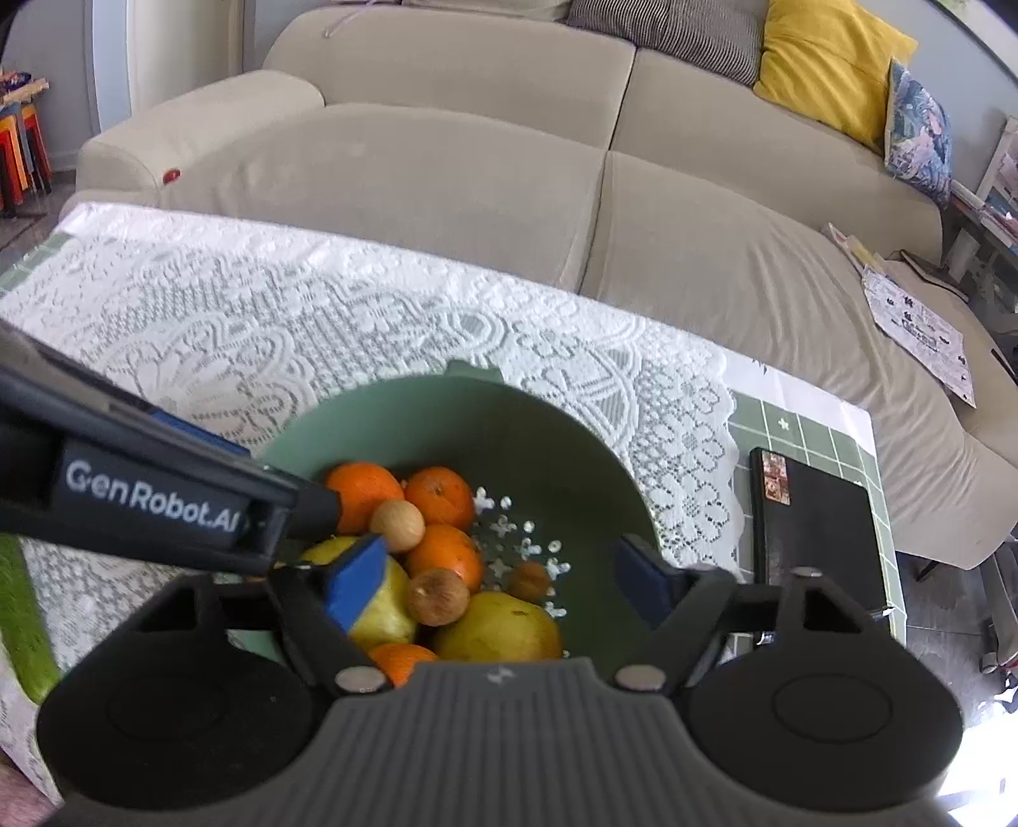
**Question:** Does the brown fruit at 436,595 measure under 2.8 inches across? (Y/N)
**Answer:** Y

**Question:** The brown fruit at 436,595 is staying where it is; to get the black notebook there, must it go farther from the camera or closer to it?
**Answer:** closer

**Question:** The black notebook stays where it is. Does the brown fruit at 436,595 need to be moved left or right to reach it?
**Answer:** right

